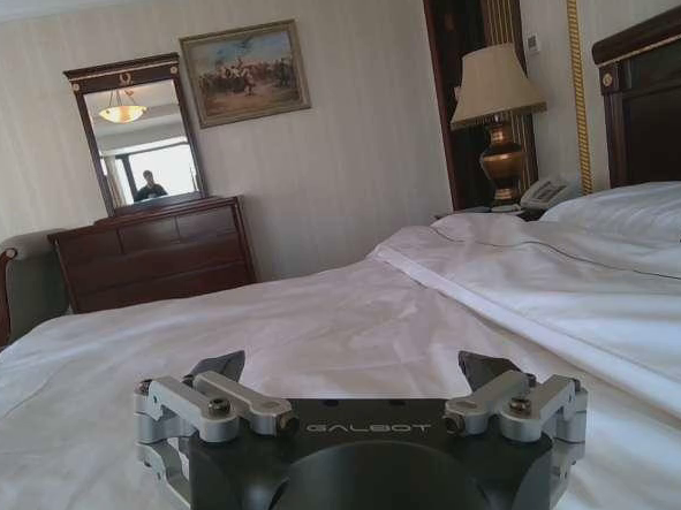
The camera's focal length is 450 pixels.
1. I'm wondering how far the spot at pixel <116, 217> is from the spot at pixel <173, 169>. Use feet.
1.7ft.
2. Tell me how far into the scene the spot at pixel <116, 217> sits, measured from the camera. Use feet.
10.1ft.
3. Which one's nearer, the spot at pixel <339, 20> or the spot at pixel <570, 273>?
The spot at pixel <570, 273>.
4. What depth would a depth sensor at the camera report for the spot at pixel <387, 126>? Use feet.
10.9ft.
